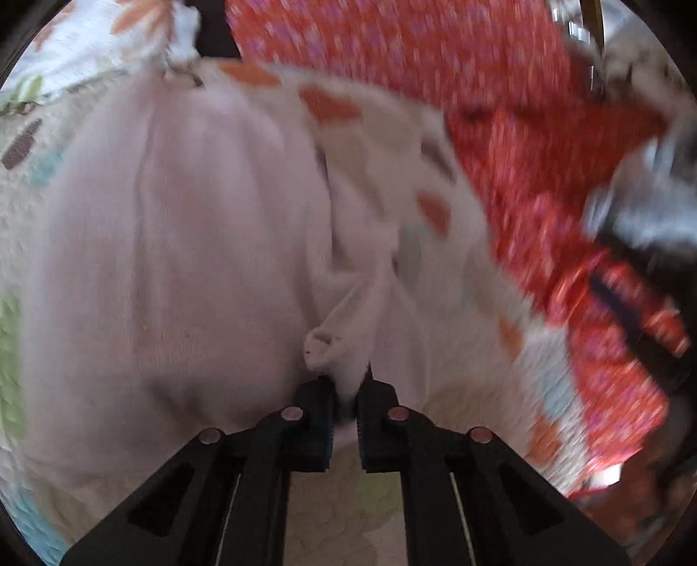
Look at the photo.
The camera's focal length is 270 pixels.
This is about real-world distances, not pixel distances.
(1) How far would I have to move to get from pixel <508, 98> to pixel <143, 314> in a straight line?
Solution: 613 millimeters
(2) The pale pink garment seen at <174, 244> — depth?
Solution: 123 millimeters
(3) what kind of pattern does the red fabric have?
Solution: it has lots of small pale marks scattered over the red.
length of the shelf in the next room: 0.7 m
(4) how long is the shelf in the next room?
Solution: the shelf in the next room is 0.7 m long.
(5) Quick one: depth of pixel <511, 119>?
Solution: 353 millimeters
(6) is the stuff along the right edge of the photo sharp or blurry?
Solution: blurry
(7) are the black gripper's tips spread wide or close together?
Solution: close together
